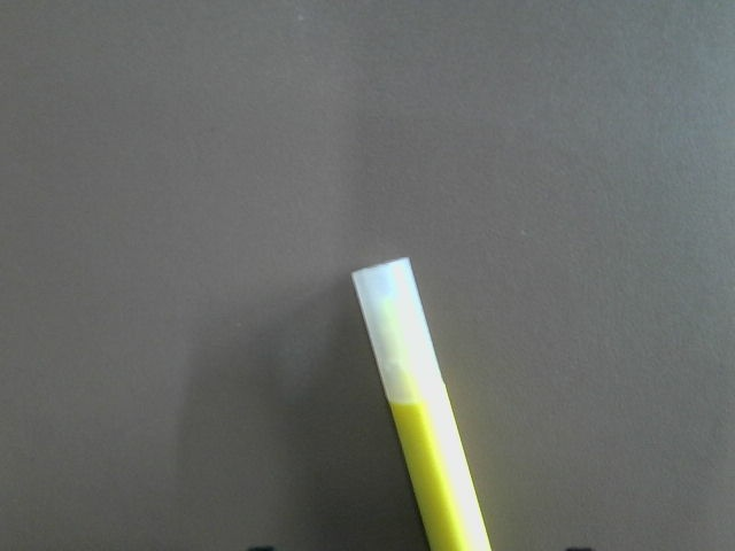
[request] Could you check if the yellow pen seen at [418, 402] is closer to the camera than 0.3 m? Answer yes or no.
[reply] Yes.
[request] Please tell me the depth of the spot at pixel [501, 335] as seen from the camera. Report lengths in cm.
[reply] About 14.6 cm from the camera.
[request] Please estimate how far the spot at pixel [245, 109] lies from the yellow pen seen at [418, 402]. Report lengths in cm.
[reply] It comes to 9.0 cm.
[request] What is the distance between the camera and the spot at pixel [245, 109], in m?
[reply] The camera is 0.143 m from the spot at pixel [245, 109].
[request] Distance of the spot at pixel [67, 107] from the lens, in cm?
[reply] It's roughly 14.3 cm from the lens.
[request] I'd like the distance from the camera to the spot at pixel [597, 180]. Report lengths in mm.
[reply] Roughly 144 mm from the viewpoint.
